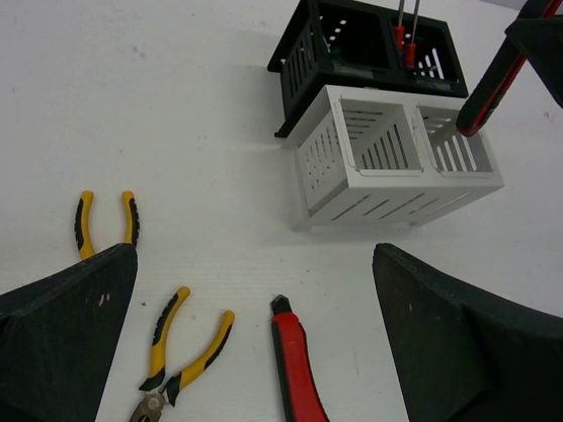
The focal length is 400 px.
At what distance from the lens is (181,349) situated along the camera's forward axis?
36.7 cm

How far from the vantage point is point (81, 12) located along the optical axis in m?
0.45

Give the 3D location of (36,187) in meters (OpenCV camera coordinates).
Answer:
(-0.235, -0.022, 0.370)

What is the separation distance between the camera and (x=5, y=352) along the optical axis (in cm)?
7.5

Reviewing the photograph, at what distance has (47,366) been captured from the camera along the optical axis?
9.0cm

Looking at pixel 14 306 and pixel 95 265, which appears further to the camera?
pixel 95 265

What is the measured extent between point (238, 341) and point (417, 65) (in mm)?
377

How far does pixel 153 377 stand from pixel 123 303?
0.24m

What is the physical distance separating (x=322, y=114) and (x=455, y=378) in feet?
1.07

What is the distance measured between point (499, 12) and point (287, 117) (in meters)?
0.58

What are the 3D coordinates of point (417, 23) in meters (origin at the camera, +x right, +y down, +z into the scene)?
(0.154, -0.213, 0.449)

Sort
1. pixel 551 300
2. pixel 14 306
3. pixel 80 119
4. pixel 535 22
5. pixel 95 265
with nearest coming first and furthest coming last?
pixel 14 306, pixel 95 265, pixel 535 22, pixel 80 119, pixel 551 300

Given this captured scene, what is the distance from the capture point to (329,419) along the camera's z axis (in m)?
0.39

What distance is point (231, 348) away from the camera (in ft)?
1.26

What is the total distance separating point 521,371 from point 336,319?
38.0 centimetres

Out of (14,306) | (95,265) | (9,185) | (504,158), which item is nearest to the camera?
(14,306)

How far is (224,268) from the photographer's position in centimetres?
40.8

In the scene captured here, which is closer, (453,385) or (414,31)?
(453,385)

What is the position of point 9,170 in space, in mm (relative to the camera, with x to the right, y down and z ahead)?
(-260, -39, 366)

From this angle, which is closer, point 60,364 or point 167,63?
point 60,364

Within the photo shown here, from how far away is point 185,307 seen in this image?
381 mm

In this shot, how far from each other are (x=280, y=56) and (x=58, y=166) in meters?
0.29

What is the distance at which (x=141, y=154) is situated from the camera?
41.8 cm
